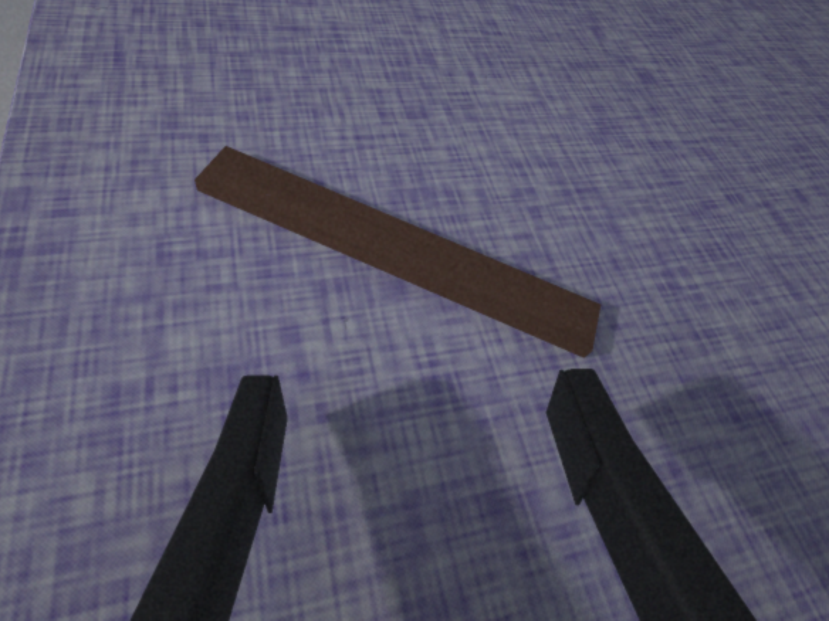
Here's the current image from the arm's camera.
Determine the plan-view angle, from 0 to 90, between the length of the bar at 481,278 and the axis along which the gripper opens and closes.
About 24 deg.
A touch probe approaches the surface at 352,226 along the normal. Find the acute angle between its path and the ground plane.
About 90 deg.
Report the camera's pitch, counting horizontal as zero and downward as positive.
About 59 deg.
